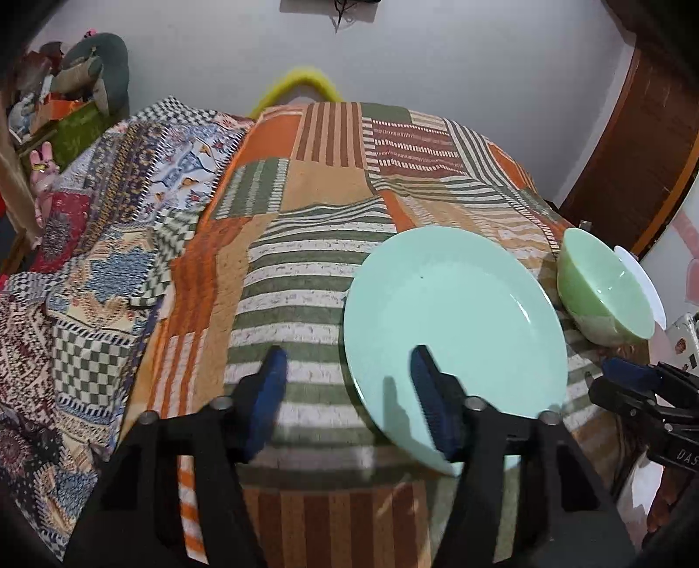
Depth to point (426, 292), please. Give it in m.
0.190m
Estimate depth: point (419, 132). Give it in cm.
48.9cm
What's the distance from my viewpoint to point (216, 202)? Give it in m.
0.338m
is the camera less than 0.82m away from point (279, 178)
yes
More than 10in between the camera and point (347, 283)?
no
